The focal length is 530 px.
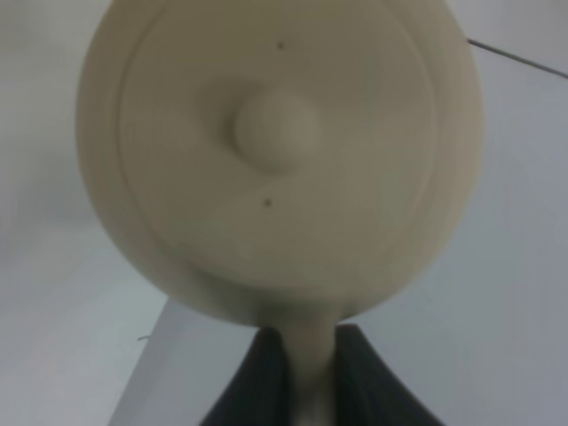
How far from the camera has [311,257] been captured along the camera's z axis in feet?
0.403

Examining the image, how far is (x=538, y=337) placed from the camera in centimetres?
31.1

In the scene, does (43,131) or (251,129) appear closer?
(251,129)

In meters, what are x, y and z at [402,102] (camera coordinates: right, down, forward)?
(0.028, -0.027, 0.126)

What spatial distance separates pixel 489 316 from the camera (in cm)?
30.9

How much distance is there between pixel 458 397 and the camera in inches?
12.71

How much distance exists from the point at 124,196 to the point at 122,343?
192 millimetres

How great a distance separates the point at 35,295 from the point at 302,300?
0.477ft

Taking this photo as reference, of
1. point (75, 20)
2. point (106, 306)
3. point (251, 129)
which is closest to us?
point (251, 129)

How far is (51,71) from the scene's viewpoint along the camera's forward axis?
17.8 cm

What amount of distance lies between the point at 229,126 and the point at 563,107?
219 millimetres

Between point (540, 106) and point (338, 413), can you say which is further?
point (540, 106)

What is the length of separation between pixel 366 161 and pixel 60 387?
211mm

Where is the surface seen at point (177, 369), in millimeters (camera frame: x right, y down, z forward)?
(-60, 88, 310)

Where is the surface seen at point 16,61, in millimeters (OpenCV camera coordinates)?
(-81, -47, 166)

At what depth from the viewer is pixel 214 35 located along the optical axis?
12.1 cm

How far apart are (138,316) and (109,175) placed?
188 millimetres

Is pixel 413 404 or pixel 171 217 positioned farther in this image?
pixel 171 217

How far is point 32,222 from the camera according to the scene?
0.202 m

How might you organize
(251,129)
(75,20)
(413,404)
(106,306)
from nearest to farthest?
1. (413,404)
2. (251,129)
3. (75,20)
4. (106,306)

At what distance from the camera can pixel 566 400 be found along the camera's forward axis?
319mm

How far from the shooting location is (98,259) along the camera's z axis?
0.806 feet

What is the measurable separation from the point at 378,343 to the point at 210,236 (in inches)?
8.67
